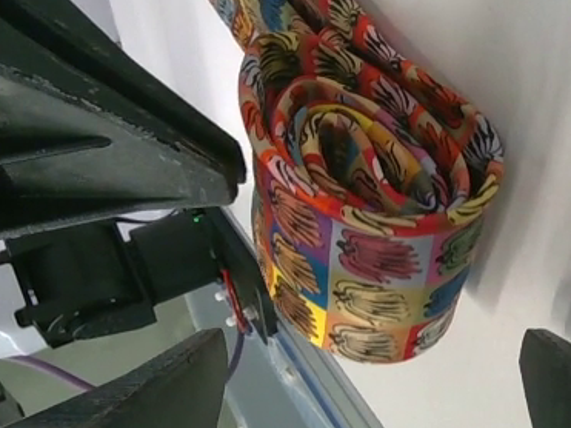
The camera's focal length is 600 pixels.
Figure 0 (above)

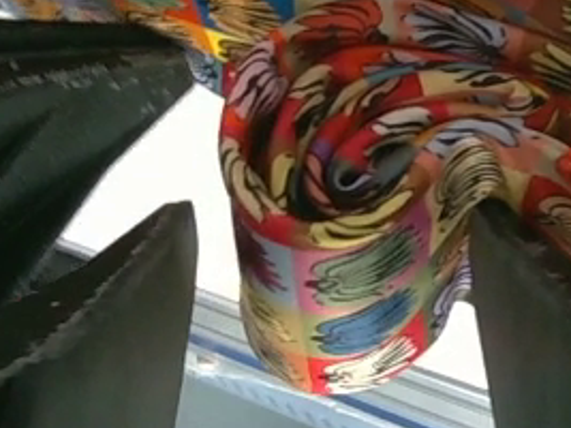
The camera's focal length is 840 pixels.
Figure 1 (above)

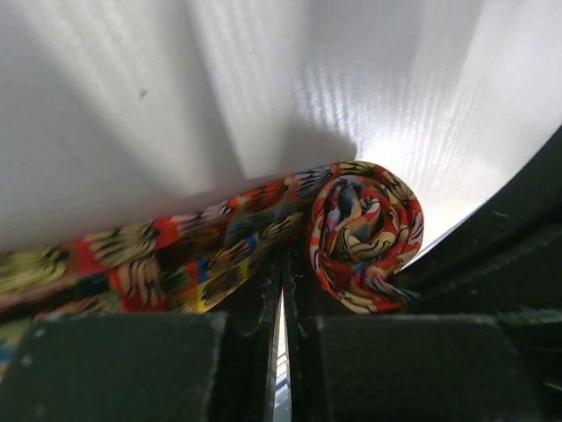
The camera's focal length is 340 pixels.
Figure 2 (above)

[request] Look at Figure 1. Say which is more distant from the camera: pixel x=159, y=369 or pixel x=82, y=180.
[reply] Pixel x=82, y=180, by depth.
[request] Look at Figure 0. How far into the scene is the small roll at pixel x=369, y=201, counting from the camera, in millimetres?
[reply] That's 150 millimeters.
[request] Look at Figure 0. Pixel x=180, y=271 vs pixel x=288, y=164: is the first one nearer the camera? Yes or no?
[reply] No.
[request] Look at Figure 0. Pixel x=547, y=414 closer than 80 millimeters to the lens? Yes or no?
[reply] No.
